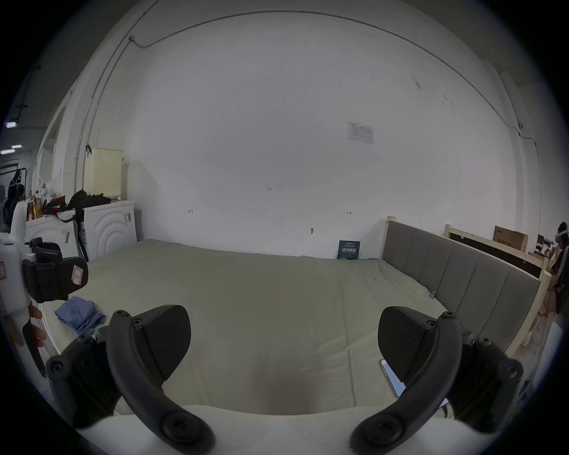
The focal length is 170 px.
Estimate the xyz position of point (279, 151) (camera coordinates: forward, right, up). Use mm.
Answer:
(1154, -39, 555)

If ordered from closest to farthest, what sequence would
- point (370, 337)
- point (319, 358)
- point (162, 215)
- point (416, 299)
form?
point (319, 358)
point (370, 337)
point (416, 299)
point (162, 215)

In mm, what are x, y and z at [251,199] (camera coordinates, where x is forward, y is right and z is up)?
(1223, -249, 206)

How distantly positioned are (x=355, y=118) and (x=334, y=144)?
31.0 centimetres

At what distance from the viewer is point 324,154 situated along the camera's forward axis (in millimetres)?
1145

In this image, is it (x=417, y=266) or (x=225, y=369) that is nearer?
(x=225, y=369)

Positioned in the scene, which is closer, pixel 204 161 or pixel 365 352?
pixel 365 352

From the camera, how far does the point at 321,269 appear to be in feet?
3.23

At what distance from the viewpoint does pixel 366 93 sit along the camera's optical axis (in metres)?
1.01

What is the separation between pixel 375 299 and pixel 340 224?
2.269 feet

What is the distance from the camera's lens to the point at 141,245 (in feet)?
3.35

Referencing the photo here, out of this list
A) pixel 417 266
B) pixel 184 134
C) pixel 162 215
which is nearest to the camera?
pixel 417 266

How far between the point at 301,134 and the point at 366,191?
65.5cm

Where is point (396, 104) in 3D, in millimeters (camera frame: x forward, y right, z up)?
(1010, 998, 1095)

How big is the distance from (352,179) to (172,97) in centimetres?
183.2

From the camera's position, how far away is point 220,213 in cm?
124.7

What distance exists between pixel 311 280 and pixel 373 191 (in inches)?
33.74

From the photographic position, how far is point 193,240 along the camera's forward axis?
1291mm

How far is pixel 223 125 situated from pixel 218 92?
0.36 m

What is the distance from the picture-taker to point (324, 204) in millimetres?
1214

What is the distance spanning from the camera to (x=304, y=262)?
3.542ft

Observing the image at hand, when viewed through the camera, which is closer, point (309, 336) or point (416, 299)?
point (309, 336)

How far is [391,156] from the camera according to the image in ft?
3.67
